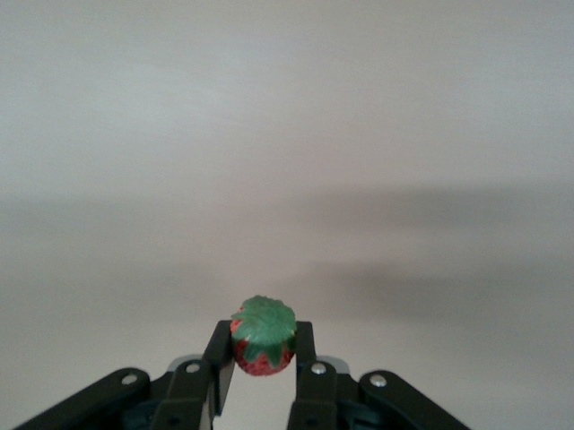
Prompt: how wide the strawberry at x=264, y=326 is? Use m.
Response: ~0.026 meters

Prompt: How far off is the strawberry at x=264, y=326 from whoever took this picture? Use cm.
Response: ~14.2 centimeters

